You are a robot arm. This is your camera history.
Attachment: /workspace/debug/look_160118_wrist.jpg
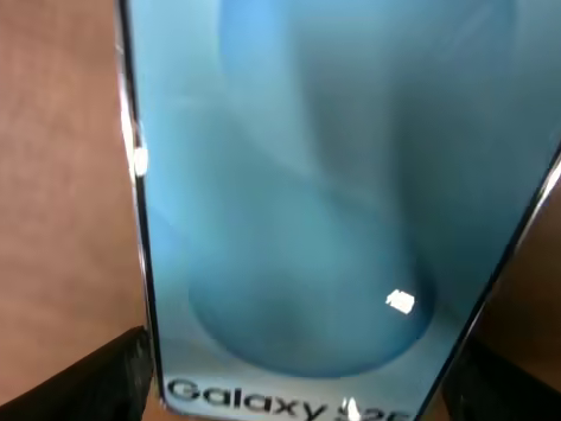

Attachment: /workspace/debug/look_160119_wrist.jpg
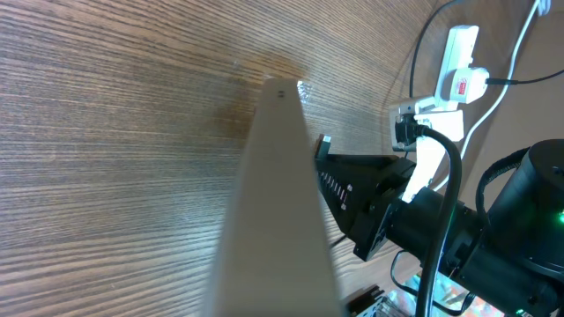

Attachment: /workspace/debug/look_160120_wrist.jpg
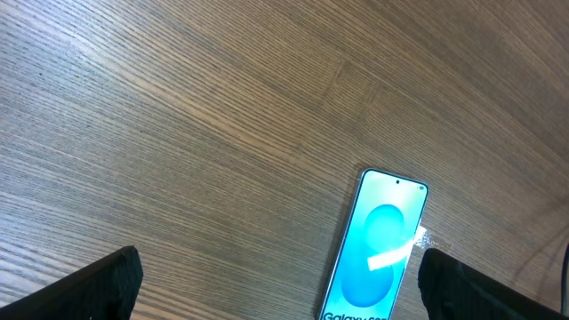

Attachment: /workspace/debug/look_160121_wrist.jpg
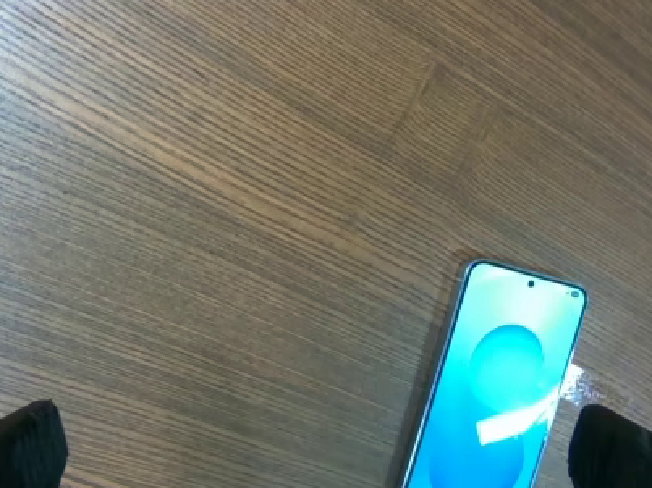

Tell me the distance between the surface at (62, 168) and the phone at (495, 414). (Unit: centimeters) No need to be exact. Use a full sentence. A straight line from the surface at (62, 168) to the phone at (495, 414) would be 22cm long.
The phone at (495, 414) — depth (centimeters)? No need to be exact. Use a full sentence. From the viewpoint of this photo, the phone at (495, 414) is 25cm away.
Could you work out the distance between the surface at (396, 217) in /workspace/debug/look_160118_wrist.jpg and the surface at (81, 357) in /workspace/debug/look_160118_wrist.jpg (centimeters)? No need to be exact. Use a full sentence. The actual distance between the surface at (396, 217) in /workspace/debug/look_160118_wrist.jpg and the surface at (81, 357) in /workspace/debug/look_160118_wrist.jpg is close to 10cm.
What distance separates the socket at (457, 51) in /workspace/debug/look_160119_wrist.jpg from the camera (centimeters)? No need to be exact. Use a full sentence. The distance from the camera to the socket at (457, 51) in /workspace/debug/look_160119_wrist.jpg comes out to 41cm.
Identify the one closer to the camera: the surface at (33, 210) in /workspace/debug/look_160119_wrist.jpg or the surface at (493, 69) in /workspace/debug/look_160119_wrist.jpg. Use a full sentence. In the comparison between the surface at (33, 210) in /workspace/debug/look_160119_wrist.jpg and the surface at (493, 69) in /workspace/debug/look_160119_wrist.jpg, the closer to the camera is the surface at (33, 210) in /workspace/debug/look_160119_wrist.jpg.
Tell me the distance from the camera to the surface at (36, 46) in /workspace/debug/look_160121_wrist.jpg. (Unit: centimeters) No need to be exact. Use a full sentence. By my estimate, the surface at (36, 46) in /workspace/debug/look_160121_wrist.jpg is 19cm from the camera.
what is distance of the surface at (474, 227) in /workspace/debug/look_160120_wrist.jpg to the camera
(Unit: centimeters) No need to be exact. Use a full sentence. From the lens, the surface at (474, 227) in /workspace/debug/look_160120_wrist.jpg is about 29cm away.
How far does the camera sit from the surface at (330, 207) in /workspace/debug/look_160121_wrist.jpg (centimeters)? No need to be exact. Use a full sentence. The surface at (330, 207) in /workspace/debug/look_160121_wrist.jpg appears at a camera distance of 23cm.
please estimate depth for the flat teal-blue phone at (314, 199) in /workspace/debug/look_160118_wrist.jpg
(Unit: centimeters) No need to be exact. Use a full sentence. The flat teal-blue phone at (314, 199) in /workspace/debug/look_160118_wrist.jpg is at a depth of 6cm.
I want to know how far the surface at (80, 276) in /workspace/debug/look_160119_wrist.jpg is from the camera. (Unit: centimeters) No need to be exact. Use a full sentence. The camera sees the surface at (80, 276) in /workspace/debug/look_160119_wrist.jpg at a depth of 19cm.
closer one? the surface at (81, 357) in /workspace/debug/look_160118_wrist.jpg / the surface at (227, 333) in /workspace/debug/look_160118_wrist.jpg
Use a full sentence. Between the surface at (227, 333) in /workspace/debug/look_160118_wrist.jpg and the surface at (81, 357) in /workspace/debug/look_160118_wrist.jpg, the nearer to the camera turns out to be the surface at (227, 333) in /workspace/debug/look_160118_wrist.jpg.
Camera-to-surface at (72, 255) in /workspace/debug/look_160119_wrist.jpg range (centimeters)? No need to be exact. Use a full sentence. The camera is separated from the surface at (72, 255) in /workspace/debug/look_160119_wrist.jpg by 18cm.
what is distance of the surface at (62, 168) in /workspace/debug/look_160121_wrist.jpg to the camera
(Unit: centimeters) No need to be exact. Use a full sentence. The distance between the lens and the surface at (62, 168) in /workspace/debug/look_160121_wrist.jpg is 20cm.
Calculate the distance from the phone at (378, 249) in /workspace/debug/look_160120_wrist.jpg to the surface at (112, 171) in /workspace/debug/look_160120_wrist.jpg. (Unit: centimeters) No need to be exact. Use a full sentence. distance from the phone at (378, 249) in /workspace/debug/look_160120_wrist.jpg to the surface at (112, 171) in /workspace/debug/look_160120_wrist.jpg is roughly 22cm
